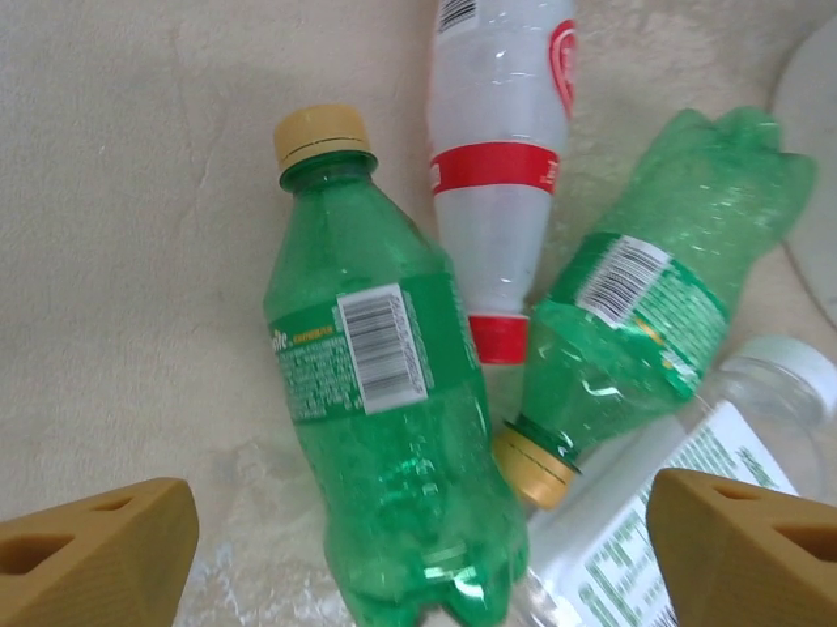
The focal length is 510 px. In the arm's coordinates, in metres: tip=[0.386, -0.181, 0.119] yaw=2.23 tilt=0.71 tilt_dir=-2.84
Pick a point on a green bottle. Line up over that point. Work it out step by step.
Green bottle: at (379, 431)
Spot straight below the gripper: (368, 469)
Offset right in the image ~ 0.002 m
Offset up in the image ~ 0.010 m
Image right, in the arm's axes = (cos(yaw), sin(yaw)) = (cos(2.23), sin(2.23)) = (-0.612, 0.790)
Image up, in the arm's axes = (-sin(yaw), cos(yaw)) = (-0.790, -0.612)
Move = offset right * image right + offset up * image up = 0.002 * (-0.612, 0.790) + 0.010 * (-0.790, -0.612) = (-0.009, -0.005) m
Goal = tip + move = (0.386, -0.181) + (-0.009, -0.005) = (0.377, -0.186) m
Length of the move = sqrt((-0.009)**2 + (-0.005)**2) = 0.010 m
Lined up before the move (within 0.02 m)? 0.010 < 0.02, so yes
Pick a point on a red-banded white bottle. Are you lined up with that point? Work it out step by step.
Red-banded white bottle: at (504, 157)
Spot straight below the gripper: (368, 469)
Offset right in the image ~ 0.046 m
Offset up in the image ~ 0.100 m
Image right, in the arm's axes = (cos(yaw), sin(yaw)) = (cos(2.23), sin(2.23)) = (-0.612, 0.790)
Image up, in the arm's axes = (-sin(yaw), cos(yaw)) = (-0.790, -0.612)
Move = offset right * image right + offset up * image up = 0.046 * (-0.612, 0.790) + 0.100 * (-0.790, -0.612) = (-0.107, -0.025) m
Goal = tip + move = (0.386, -0.181) + (-0.107, -0.025) = (0.279, -0.206) m
Length of the move = sqrt((-0.107)**2 + (-0.025)**2) = 0.110 m
Lined up (within 0.02 m)? 0.110 >= 0.02, so no
